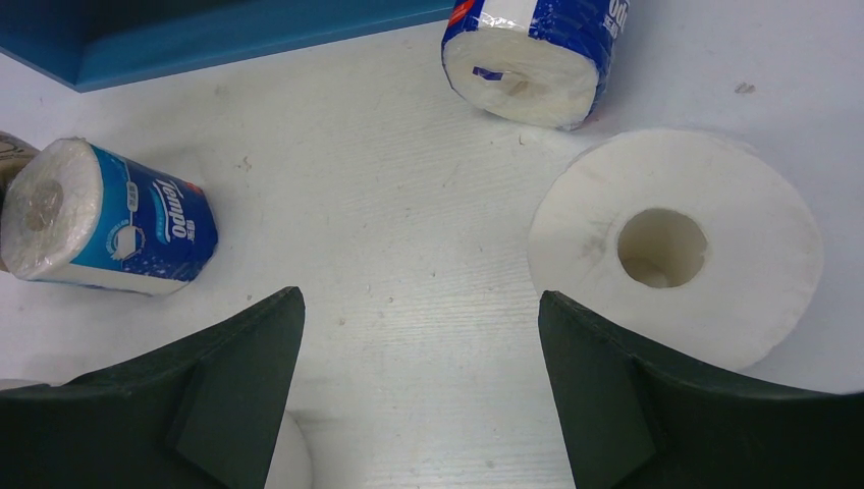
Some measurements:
Listing the white roll @ (676, 238) and the blue-and-white roll @ (526, 48) by position from left to right, someone accidentally reversed the order. Which ended up last, the blue-and-white roll @ (526, 48) or the white roll @ (676, 238)?
the blue-and-white roll
If the image is given a quarter turn clockwise, would the blue-and-white roll @ (526, 48) end up above or below the white roll @ (676, 238)?
above
